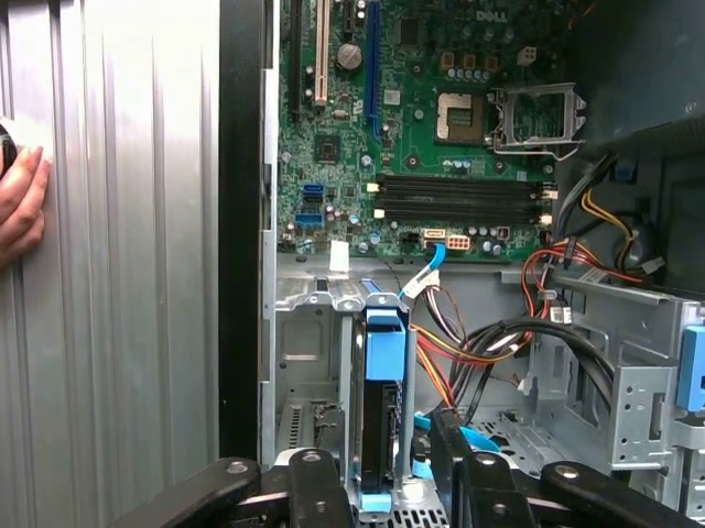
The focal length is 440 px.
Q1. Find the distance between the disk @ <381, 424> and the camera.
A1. 0.243 metres

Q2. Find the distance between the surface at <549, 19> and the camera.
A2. 0.357 metres

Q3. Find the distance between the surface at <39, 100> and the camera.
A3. 0.353 metres

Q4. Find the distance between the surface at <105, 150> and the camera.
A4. 0.361 metres

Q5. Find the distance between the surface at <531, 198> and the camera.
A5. 0.370 metres

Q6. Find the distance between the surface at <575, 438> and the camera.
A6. 0.339 metres

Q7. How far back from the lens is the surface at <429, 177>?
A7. 0.361 metres

